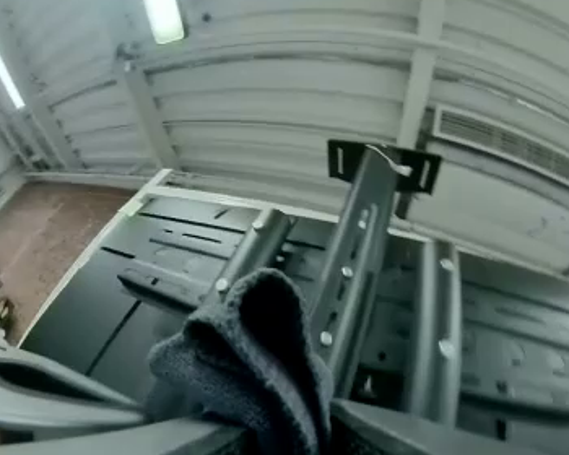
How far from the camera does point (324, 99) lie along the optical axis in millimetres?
1549

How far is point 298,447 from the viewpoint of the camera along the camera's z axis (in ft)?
0.202

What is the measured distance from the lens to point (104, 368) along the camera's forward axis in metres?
0.303

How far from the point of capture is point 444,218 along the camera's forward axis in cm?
137.0

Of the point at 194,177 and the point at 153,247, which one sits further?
the point at 194,177

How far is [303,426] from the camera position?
0.063 meters

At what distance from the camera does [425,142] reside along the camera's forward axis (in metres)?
1.258

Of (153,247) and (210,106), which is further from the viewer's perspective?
(210,106)

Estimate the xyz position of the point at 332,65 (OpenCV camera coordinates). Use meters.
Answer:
(0.270, -0.982, 1.394)

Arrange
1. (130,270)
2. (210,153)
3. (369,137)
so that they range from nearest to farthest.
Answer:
1. (130,270)
2. (369,137)
3. (210,153)

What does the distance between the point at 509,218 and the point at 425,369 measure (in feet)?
5.092

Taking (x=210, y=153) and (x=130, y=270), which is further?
(x=210, y=153)

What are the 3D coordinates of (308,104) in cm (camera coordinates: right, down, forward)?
(14.8, -82.2, 161.6)

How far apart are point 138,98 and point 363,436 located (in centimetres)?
255.8

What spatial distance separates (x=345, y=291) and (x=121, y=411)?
0.235 meters

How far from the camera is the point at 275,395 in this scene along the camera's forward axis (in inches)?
2.56

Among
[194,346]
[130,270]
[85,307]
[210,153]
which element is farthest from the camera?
[210,153]

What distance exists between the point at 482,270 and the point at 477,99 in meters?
1.284

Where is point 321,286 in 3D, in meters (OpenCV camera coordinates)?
(0.042, 0.068, 0.275)

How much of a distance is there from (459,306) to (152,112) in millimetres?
2585

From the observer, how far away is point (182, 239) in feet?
1.255

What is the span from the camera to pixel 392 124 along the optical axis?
1.467m

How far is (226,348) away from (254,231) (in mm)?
226
